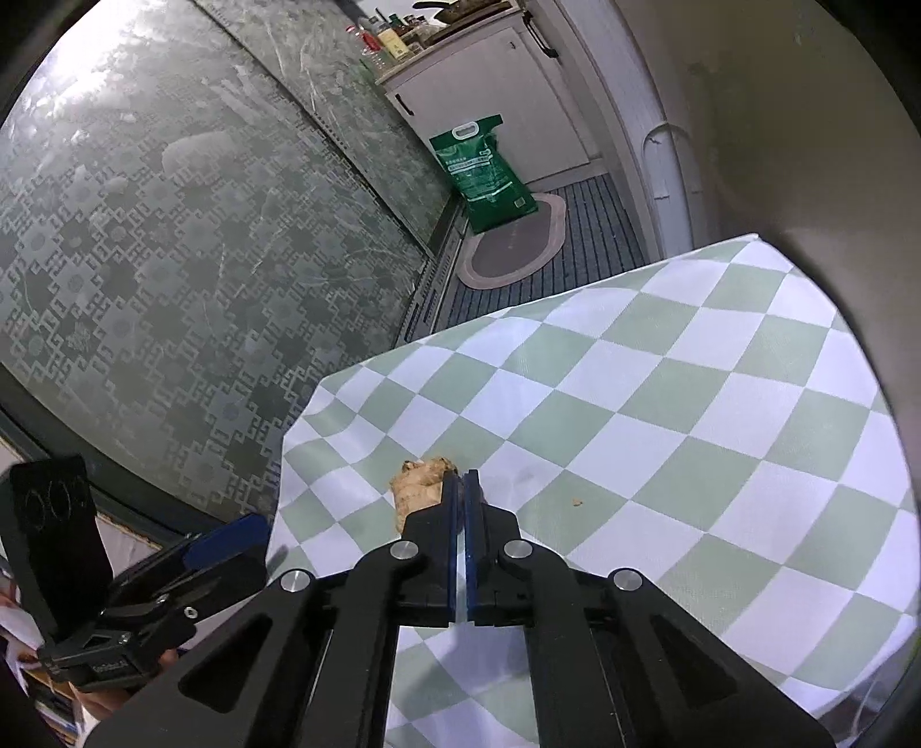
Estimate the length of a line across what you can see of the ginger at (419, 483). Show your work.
Real size ≈ 3.2 cm
Edge pixels: (393, 505), (449, 460)
Size in the image = √((449 − 393)² + (505 − 460)²) = 72 px
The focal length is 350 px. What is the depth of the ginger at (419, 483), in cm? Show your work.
Depth = focal length × real size / size in the image = 350 × 3.2 / 72 = 15.6 cm
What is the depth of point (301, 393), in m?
0.626
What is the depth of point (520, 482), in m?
0.138
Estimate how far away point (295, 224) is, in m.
0.648
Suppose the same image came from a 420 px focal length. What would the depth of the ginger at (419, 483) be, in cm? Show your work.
Depth = focal length × real size / size in the image = 420 × 3.2 / 72 = 18.7 cm
